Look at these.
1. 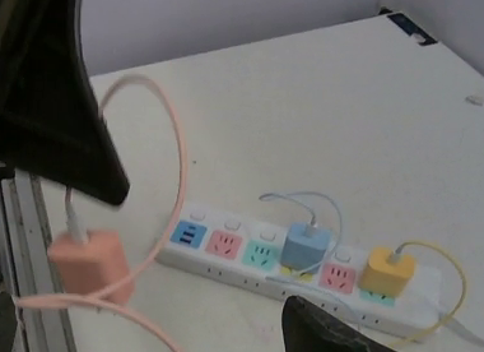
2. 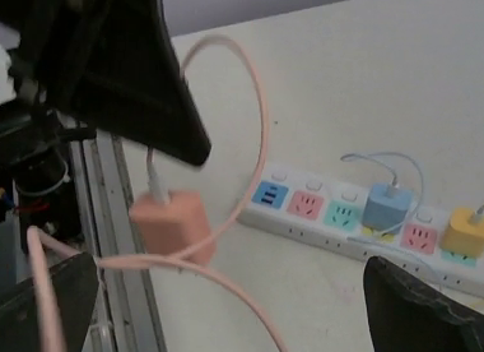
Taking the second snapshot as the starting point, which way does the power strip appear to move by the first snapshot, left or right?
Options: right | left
left
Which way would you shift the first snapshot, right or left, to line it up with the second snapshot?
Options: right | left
right
